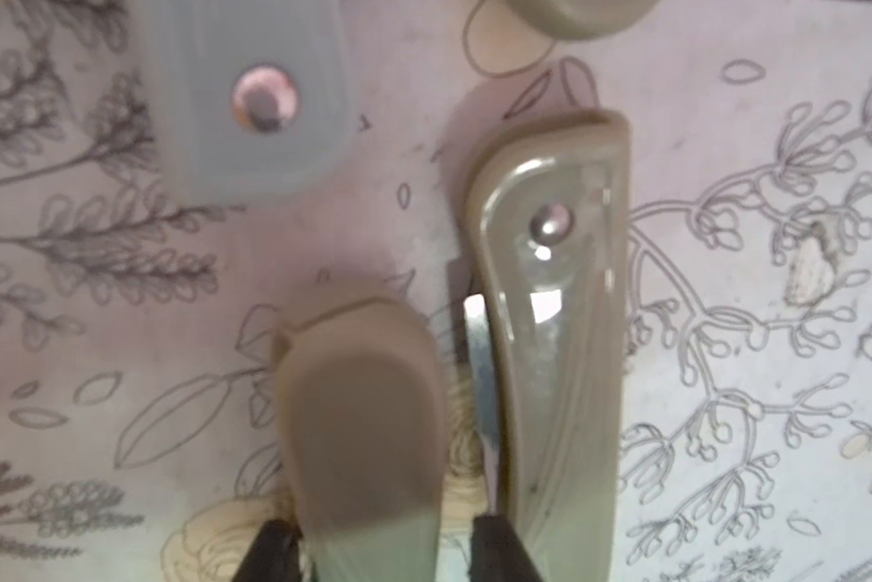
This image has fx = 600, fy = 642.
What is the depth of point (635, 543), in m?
0.122
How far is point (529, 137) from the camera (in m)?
0.073
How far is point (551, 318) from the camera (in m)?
0.081
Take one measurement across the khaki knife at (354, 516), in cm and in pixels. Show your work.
Actual size ~ 2.1 cm
Edge pixels: (296, 522), (441, 508)
Size in pixels = sqrt((441 - 296)**2 + (522 - 508)**2) = 146 px
